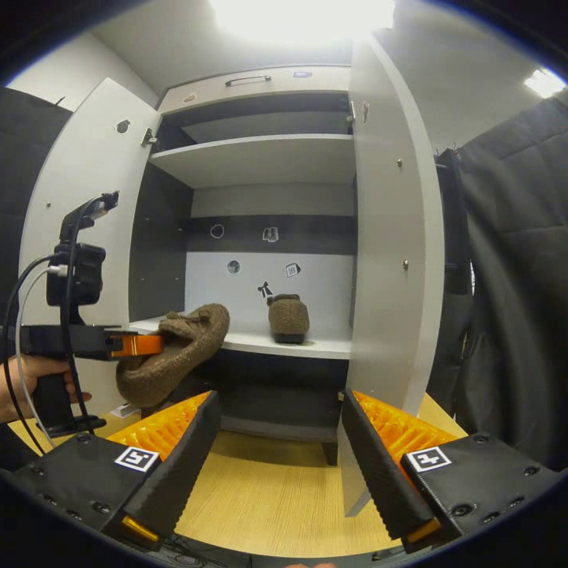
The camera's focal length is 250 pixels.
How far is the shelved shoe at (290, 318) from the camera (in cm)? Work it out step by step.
Actual span ≈ 7.5 cm
Edge pixels: (268, 322), (309, 316)
Span in the image = √((309 − 268)² + (322 − 316)²) = 41 px
Depth = focal length × actual span / span in the image = 250 × 7.5 / 41 = 45.7 cm
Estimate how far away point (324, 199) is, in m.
0.66
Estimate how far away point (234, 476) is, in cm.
35.9
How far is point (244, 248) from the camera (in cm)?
70.1
